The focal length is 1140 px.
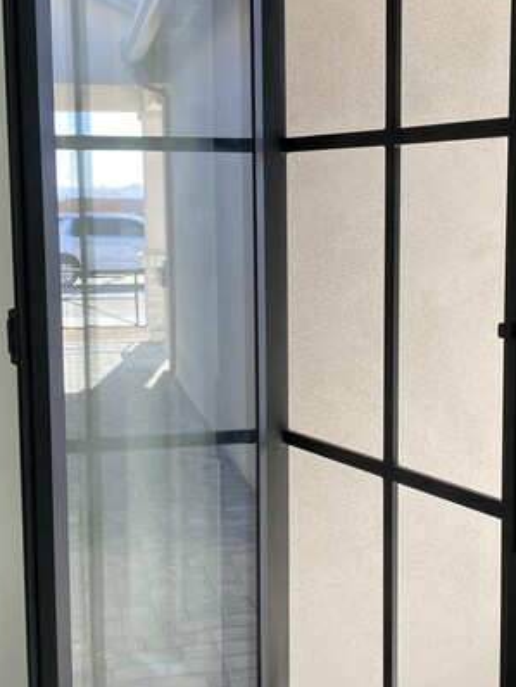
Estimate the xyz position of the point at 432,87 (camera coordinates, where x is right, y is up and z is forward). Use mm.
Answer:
(239, 351, 1549)

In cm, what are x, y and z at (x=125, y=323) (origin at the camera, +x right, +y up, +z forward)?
(-19, 3, 164)

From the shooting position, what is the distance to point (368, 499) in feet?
5.42

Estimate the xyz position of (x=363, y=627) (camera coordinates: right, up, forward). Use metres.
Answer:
(0.16, -0.43, 1.70)

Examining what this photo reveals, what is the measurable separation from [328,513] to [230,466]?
0.58 feet

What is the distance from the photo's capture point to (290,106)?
1.80 m

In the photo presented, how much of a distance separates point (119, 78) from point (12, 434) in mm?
974

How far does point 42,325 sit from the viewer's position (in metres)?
1.35

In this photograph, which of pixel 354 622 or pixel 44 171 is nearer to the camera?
pixel 44 171

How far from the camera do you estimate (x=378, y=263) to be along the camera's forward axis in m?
1.63

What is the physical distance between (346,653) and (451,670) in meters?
0.21

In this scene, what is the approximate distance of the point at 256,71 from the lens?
1.75 meters

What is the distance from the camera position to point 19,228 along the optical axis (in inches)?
52.4

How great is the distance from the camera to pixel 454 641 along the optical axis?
1840 millimetres

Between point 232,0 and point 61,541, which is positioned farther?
point 232,0

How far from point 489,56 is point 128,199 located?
548mm

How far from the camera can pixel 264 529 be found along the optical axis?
1.82 metres

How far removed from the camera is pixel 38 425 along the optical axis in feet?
4.47

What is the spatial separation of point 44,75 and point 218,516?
80cm

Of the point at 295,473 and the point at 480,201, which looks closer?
the point at 480,201

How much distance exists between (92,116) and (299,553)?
2.56 ft
